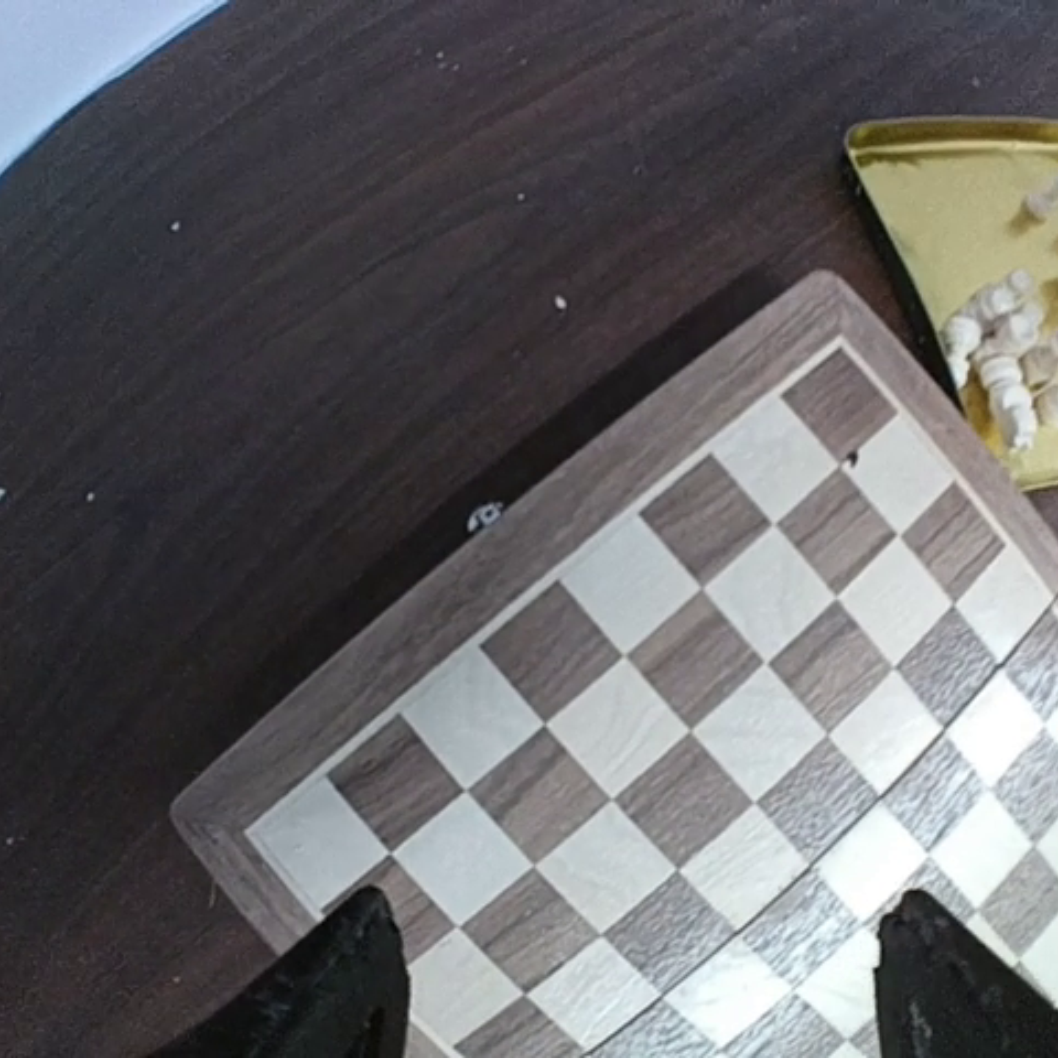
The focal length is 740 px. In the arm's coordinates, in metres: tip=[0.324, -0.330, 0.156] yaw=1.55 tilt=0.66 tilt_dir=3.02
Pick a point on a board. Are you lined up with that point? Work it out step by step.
Board: pixel (774, 671)
Spot straight below the gripper: (610, 823)
Gap right in the picture ~ 0.049 m
Gap up in the picture ~ 0.046 m
Picture right, in the arm's axes = (cos(yaw), sin(yaw)) = (cos(1.55), sin(1.55)) = (0.021, 1.000)
Picture up, in the arm's axes = (-sin(yaw), cos(yaw)) = (-1.000, 0.021)
Move = gap right * picture right + gap up * picture up = 0.049 * (0.021, 1.000) + 0.046 * (-1.000, 0.021) = (-0.045, 0.050) m
New position = tip + move = (0.324, -0.330) + (-0.045, 0.050) = (0.279, -0.280) m
Length of the move = sqrt((-0.045)**2 + 0.050**2) = 0.067 m
Lined up (within 0.02 m)? 0.067 >= 0.02, so no
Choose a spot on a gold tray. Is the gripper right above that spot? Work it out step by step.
Gold tray: pixel (946, 181)
Spot straight below the gripper: (610, 823)
Gap right in the picture ~ 0.151 m
Gap up in the picture ~ 0.264 m
Picture right, in the arm's axes = (cos(yaw), sin(yaw)) = (cos(1.55), sin(1.55)) = (0.021, 1.000)
Picture up, in the arm's axes = (-sin(yaw), cos(yaw)) = (-1.000, 0.021)
Move = gap right * picture right + gap up * picture up = 0.151 * (0.021, 1.000) + 0.264 * (-1.000, 0.021) = (-0.261, 0.157) m
New position = tip + move = (0.324, -0.330) + (-0.261, 0.157) = (0.063, -0.173) m
Length of the move = sqrt((-0.261)**2 + 0.157**2) = 0.305 m
Lined up (within 0.02 m)? 0.305 >= 0.02, so no
